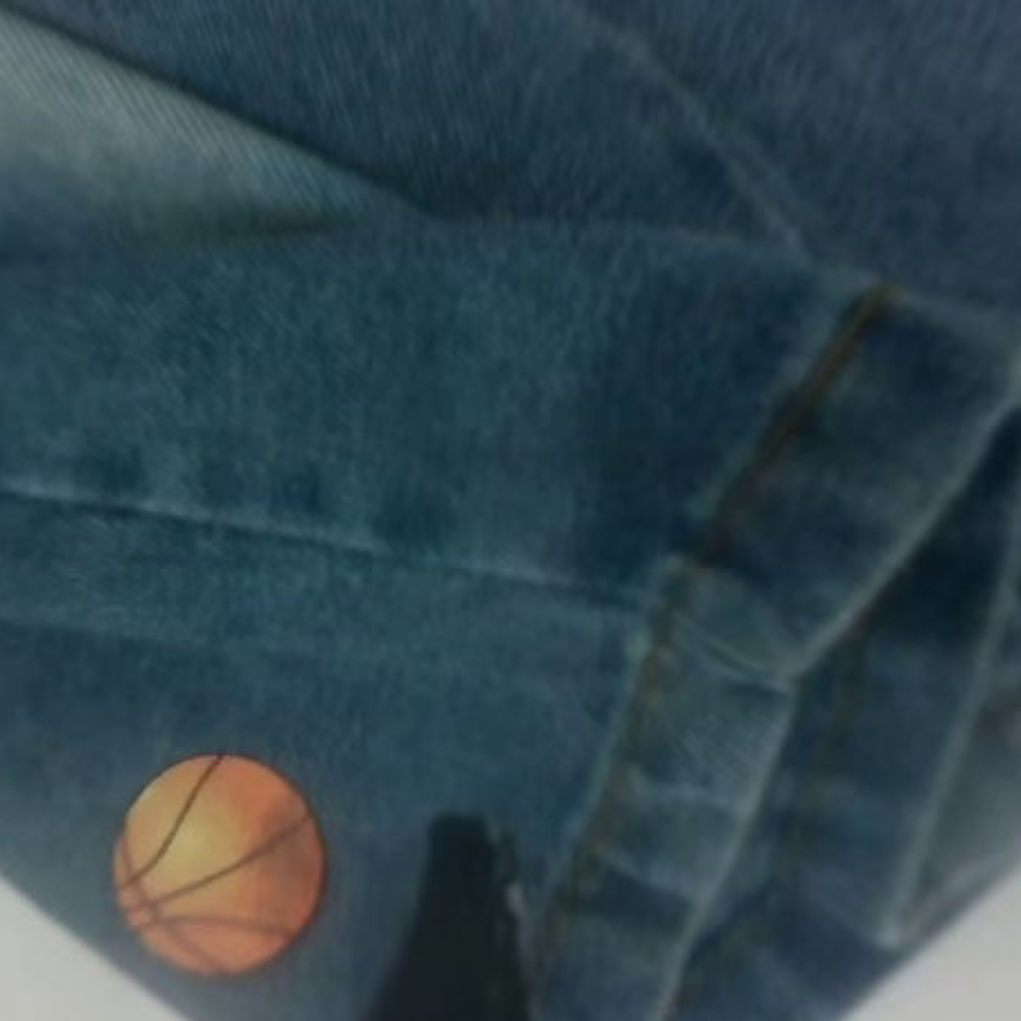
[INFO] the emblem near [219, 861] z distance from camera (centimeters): 21.6
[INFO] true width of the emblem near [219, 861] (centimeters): 3.6
